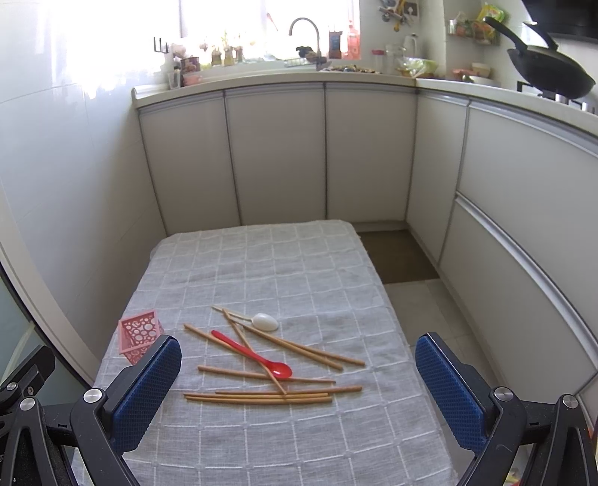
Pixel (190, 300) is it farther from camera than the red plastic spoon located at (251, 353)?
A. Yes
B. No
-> A. Yes
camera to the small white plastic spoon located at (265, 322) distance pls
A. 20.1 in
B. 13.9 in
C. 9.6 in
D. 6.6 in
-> A. 20.1 in
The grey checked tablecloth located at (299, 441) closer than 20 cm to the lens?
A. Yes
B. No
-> B. No
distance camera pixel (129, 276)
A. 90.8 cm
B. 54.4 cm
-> A. 90.8 cm
